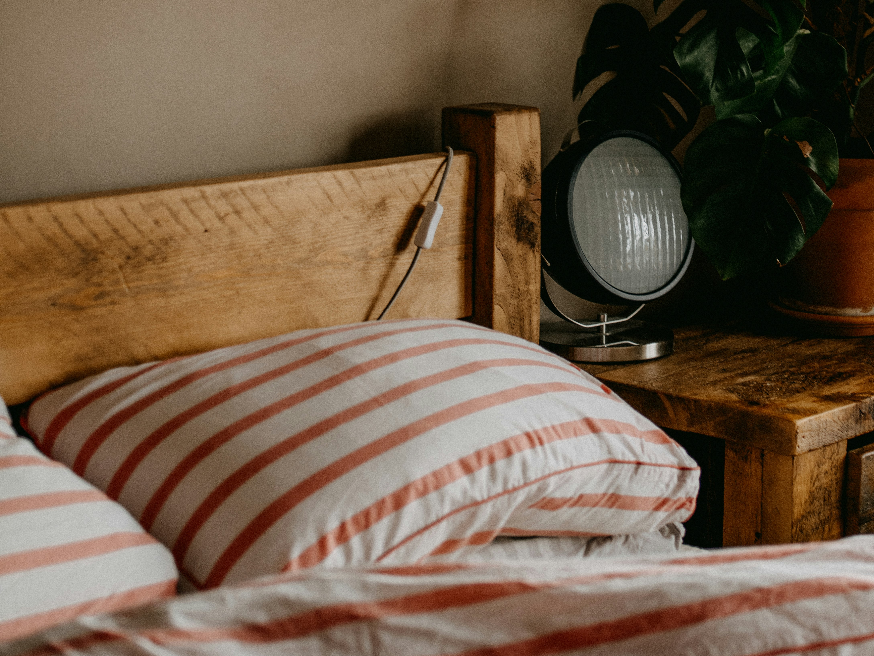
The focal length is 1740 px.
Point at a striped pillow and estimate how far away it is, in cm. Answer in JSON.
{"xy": [362, 449], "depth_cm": 159.1}
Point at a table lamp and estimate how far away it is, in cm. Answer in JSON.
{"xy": [613, 243], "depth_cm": 208.0}
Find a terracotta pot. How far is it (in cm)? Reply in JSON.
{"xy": [859, 239], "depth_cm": 218.5}
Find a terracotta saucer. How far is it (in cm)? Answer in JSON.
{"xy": [844, 322], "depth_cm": 221.1}
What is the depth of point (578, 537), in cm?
174.7
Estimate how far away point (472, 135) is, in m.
2.032
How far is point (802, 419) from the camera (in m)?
1.885
